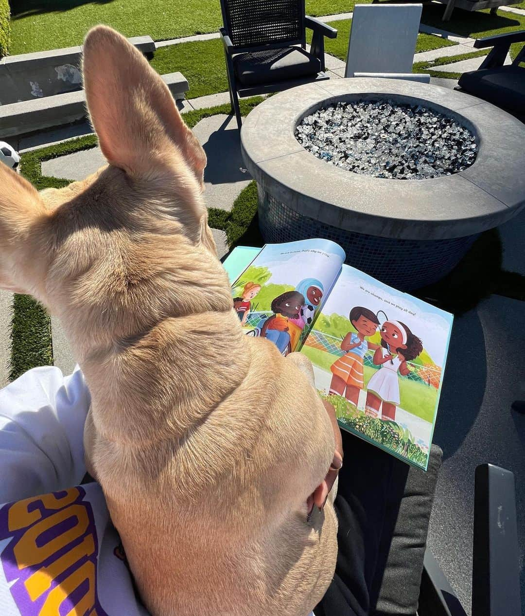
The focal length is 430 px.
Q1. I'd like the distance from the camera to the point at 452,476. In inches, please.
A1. Approximately 50.3 inches.

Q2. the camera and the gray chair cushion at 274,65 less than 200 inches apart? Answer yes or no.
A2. yes

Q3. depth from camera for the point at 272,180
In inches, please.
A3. The depth is 58.3 inches.

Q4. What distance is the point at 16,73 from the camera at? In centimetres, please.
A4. I'd say 292.5 centimetres.

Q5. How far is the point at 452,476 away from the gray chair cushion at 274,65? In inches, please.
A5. The distance is about 86.4 inches.

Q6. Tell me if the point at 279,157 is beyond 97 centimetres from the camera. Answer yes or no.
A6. yes

